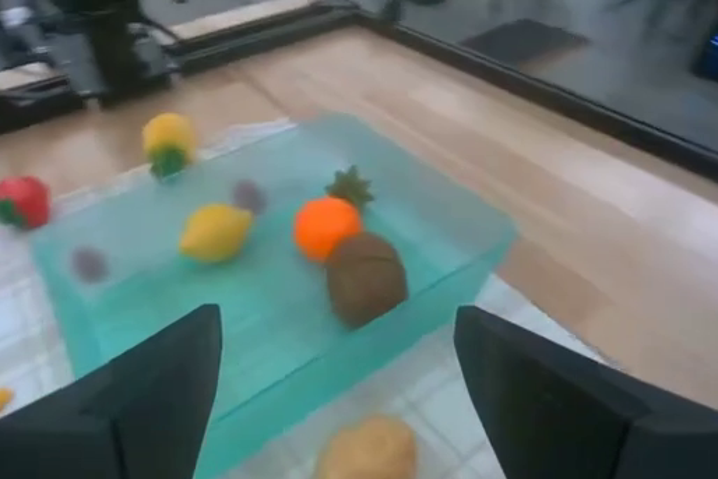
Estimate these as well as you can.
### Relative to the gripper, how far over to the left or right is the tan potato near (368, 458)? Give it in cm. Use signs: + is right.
1.9

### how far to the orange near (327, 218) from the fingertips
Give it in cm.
22.6

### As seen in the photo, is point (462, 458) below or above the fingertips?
Below.

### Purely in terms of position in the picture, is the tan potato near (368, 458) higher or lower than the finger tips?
Lower.

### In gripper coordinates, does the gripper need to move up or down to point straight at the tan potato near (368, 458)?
down

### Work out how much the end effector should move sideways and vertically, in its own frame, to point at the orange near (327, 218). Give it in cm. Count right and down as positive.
(0.5, 4.0)

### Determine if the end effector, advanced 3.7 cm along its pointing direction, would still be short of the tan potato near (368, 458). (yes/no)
Yes.

